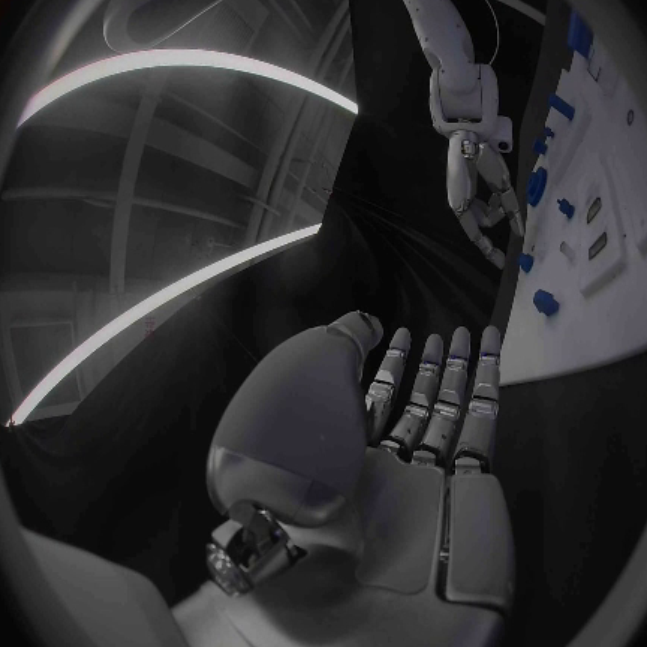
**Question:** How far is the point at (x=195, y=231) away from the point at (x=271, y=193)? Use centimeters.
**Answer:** Approx. 106.3 centimeters.

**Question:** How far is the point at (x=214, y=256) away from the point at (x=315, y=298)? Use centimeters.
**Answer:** Approx. 205.9 centimeters.

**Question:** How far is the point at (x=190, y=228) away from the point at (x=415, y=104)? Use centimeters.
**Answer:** Approx. 243.4 centimeters.

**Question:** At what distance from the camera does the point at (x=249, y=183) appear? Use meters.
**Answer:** Approx. 2.194 meters.

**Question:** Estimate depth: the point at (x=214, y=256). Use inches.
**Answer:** Approx. 94.2 inches.

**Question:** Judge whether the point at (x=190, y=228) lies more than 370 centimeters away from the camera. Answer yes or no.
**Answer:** No.

